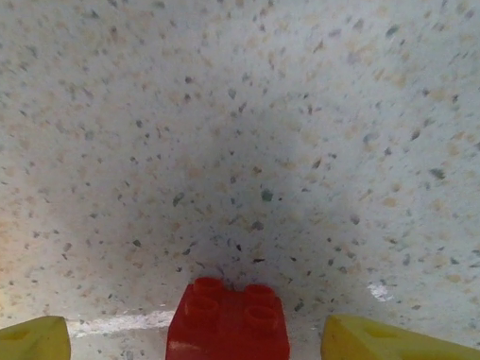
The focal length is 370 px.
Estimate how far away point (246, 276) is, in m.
0.12
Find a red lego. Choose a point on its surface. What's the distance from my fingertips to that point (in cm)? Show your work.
Where the fingertips would meet: at (194, 334), depth ≈ 9.3 cm
Red lego: at (227, 358), depth ≈ 9.7 cm
Ahead = object depth − fingertip depth = 9.7 − 9.3 = 0.4 cm
Right of the fingertips ≈ 0.9 cm
Down from the fingertips ≈ 0.8 cm
Distance = √(ahead² + right² + down²) = √(0.4² + 0.9² + 0.8²) = 1.3 cm
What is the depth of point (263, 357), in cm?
9.6
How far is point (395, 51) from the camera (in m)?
0.11
